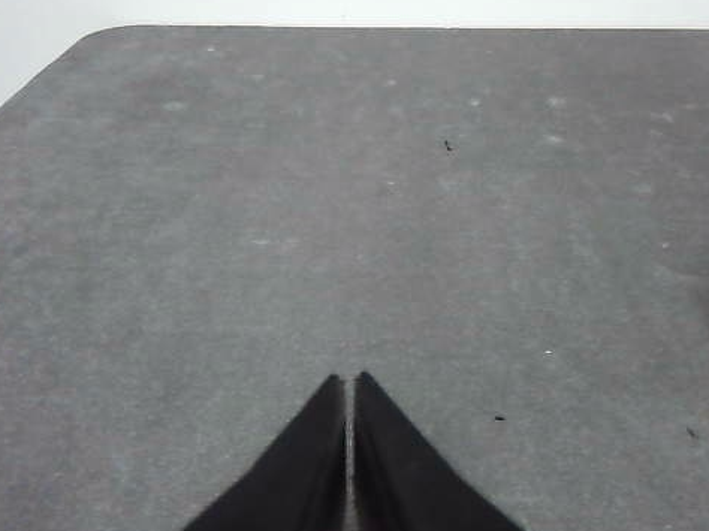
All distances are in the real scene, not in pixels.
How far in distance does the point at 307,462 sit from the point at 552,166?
15.15 inches

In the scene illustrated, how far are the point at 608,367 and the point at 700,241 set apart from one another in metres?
0.12

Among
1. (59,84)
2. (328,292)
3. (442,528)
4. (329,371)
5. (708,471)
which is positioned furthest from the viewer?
(59,84)

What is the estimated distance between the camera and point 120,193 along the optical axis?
0.41 m

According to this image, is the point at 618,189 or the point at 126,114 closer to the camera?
the point at 618,189

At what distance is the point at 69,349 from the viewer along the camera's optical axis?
0.30 meters

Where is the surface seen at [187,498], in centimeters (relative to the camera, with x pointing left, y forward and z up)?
(5.8, 24.0, -8.1)

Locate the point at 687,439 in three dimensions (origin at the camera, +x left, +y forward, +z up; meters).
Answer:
(-0.126, 0.263, -0.065)

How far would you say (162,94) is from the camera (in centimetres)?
53.4

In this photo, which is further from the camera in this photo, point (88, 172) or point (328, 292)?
point (88, 172)

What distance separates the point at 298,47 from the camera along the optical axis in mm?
630

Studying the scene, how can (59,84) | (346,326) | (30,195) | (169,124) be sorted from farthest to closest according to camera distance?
(59,84), (169,124), (30,195), (346,326)

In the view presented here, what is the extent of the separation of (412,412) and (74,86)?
1.402 ft

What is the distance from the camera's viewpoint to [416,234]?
37.4 cm

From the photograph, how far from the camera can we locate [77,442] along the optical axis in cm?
25.9

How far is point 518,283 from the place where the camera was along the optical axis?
33.9 cm

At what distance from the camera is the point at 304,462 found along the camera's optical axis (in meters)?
0.09

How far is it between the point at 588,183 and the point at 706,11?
374 mm

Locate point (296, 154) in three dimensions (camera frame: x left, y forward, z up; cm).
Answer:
(3.9, 45.1, 7.4)

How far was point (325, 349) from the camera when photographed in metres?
0.30

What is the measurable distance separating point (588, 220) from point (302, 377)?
7.82 inches

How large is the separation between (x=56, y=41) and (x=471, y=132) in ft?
1.51

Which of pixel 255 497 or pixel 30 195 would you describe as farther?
pixel 30 195
